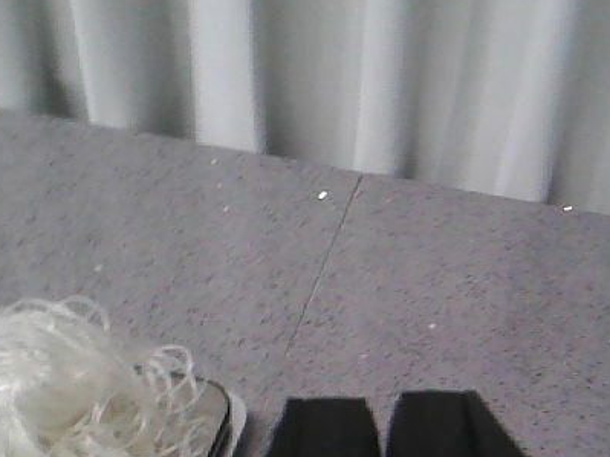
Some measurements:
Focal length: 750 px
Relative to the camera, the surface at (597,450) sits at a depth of 17.5 in.
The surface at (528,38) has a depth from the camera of 23.6 in.
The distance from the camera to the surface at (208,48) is 26.4 in.
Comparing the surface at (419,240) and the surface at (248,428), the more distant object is the surface at (419,240).
